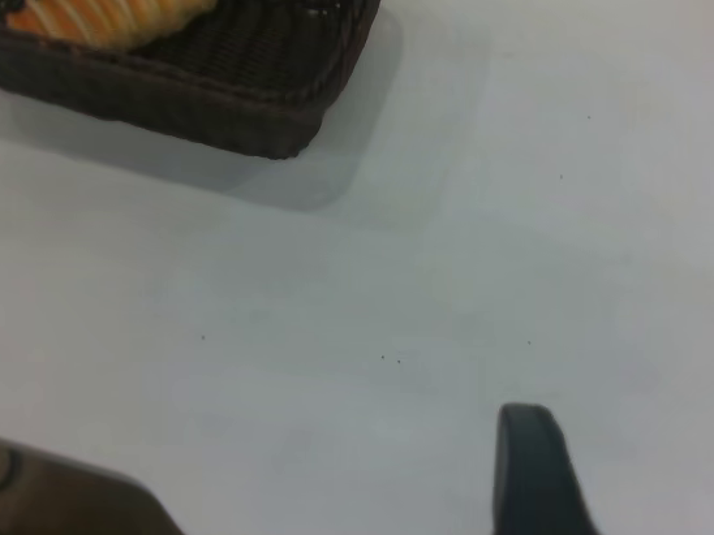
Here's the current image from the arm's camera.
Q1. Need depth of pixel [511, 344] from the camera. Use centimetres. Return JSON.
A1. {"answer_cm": 47.2}

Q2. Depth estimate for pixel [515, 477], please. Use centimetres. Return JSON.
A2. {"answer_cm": 10.1}

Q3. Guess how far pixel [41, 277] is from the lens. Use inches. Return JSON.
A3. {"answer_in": 19.4}

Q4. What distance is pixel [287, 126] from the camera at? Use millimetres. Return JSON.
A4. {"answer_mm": 453}

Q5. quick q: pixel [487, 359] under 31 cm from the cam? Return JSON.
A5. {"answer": false}

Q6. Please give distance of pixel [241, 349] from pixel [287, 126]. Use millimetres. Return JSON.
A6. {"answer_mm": 133}

